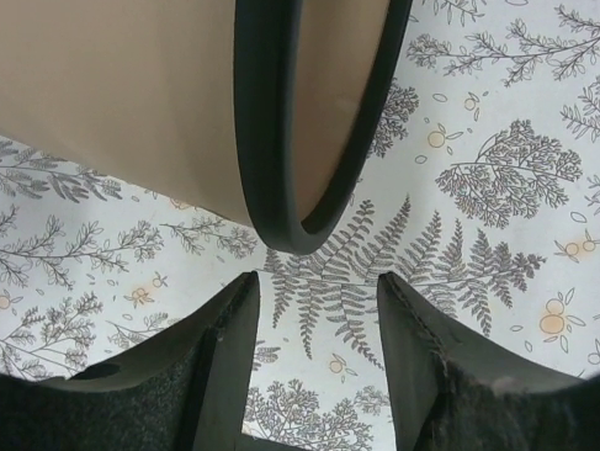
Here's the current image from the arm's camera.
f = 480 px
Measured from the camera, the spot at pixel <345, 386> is twenty-nine centimetres away.
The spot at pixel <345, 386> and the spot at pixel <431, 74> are nineteen centimetres apart.
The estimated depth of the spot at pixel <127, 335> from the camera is thirty-one centimetres.
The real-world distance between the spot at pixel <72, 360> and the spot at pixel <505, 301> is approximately twenty-seven centimetres.
